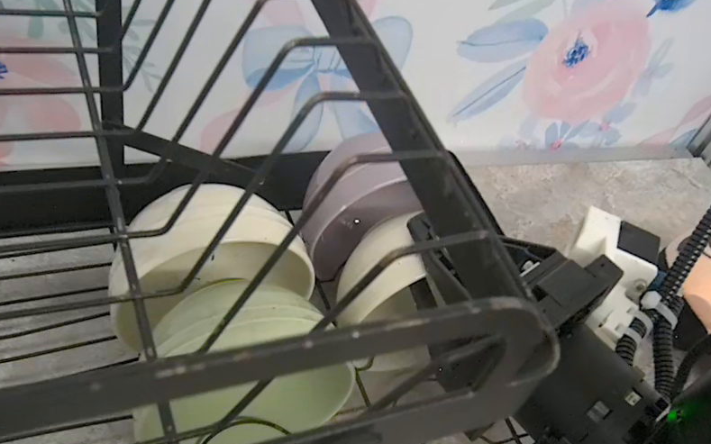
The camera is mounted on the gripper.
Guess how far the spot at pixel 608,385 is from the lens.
25.9 centimeters
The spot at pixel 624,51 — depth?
63.5 centimeters
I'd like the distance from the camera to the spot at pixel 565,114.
66.5 centimeters
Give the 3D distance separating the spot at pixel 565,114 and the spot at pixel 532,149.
4.6 centimeters
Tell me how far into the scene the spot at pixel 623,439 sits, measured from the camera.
25.0 centimeters
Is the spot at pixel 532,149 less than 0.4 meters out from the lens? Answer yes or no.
no
